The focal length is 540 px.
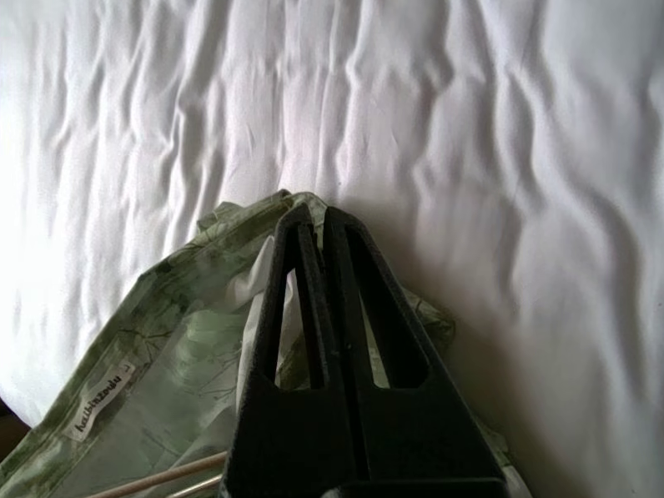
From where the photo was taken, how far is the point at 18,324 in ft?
2.265

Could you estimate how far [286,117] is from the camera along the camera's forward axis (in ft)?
1.365

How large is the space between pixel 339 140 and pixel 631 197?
184mm

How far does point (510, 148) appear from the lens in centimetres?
32.6

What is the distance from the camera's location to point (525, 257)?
0.323 metres

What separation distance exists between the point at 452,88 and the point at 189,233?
26.3 centimetres

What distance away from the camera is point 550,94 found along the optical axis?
31.0cm

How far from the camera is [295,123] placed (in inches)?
16.17

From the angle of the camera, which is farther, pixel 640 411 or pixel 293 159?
pixel 293 159

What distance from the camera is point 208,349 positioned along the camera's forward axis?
32.2 centimetres

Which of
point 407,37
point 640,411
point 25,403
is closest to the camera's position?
point 640,411

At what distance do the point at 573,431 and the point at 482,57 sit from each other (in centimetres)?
22.0

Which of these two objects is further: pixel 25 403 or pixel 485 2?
pixel 25 403

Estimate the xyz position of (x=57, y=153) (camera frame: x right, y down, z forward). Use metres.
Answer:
(-0.328, -0.115, 0.610)

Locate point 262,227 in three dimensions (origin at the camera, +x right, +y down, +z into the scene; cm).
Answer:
(-4.7, -1.4, 35.3)

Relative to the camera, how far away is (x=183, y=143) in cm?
48.2

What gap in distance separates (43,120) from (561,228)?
594mm

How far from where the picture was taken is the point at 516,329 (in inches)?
12.80

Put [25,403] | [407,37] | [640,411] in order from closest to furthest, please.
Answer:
[640,411] < [407,37] < [25,403]

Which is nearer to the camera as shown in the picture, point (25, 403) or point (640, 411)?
point (640, 411)

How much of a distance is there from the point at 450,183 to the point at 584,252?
0.280 feet

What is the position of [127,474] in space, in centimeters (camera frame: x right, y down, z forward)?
(-11.3, 12.5, 28.7)

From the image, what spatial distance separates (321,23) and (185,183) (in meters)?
0.188
